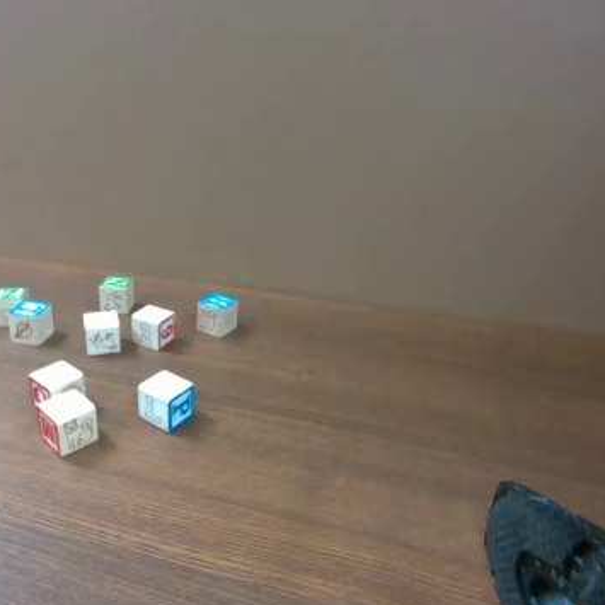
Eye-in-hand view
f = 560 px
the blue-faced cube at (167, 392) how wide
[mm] 45
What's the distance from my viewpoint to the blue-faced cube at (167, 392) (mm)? 397
